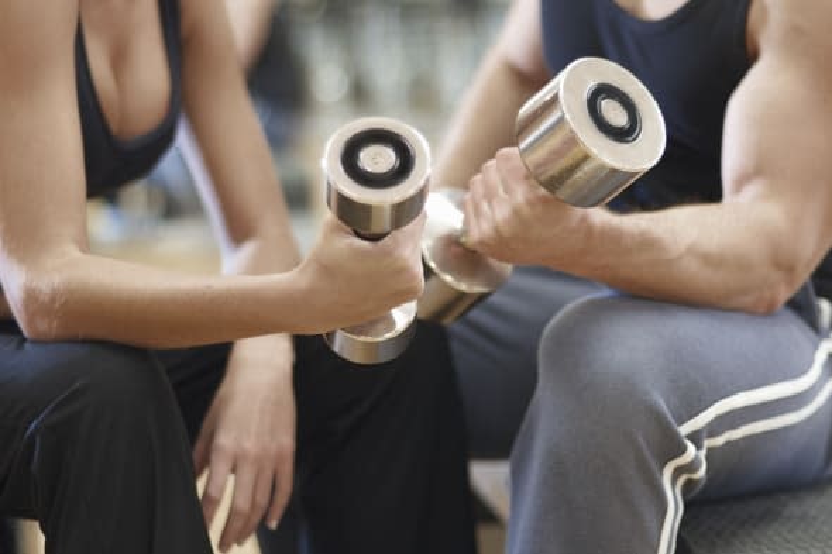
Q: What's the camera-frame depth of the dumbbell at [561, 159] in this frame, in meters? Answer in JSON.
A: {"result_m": 1.150}
